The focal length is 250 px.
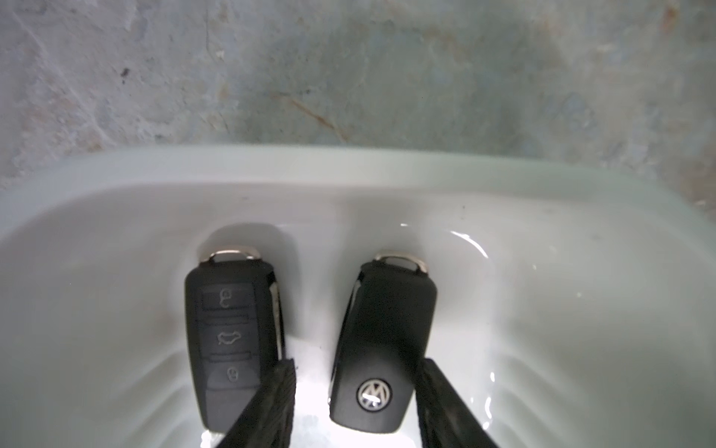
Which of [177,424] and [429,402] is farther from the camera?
[177,424]

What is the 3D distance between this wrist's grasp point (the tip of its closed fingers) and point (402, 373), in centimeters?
1.9

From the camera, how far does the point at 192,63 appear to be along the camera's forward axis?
100 millimetres

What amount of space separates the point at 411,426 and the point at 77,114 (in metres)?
0.19

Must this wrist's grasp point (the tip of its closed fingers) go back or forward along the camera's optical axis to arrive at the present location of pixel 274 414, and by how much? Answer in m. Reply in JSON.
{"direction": "back", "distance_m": 0.024}

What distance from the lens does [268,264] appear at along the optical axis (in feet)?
0.33

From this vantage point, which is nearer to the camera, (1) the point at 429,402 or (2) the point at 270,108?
(1) the point at 429,402

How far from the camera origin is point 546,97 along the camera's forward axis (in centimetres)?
10.5

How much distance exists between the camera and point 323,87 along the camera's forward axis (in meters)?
0.10

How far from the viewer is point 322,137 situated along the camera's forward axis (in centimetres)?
10.4

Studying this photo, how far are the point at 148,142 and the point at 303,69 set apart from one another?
0.07 metres

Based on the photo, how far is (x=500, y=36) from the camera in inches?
4.02

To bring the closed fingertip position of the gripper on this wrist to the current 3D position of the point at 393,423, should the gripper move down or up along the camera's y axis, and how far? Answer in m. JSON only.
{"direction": "down", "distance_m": 0.022}

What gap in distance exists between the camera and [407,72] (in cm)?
10.3

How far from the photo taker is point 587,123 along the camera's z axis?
4.19 inches

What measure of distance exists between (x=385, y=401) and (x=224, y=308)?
0.229ft

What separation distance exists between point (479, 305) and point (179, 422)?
0.14 meters

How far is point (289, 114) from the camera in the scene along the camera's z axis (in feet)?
0.34

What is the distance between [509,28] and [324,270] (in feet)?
0.40

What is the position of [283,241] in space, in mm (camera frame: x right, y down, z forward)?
(-30, 6, 107)

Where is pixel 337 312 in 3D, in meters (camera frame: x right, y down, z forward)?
(-0.007, 0.036, 0.112)

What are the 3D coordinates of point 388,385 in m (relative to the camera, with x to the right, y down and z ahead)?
(0.013, 0.057, 0.096)

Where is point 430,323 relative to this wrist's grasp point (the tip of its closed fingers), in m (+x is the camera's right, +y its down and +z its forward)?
(0.029, -0.016, 0.001)

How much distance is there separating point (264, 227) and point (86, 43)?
9.5 centimetres

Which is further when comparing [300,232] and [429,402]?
[300,232]
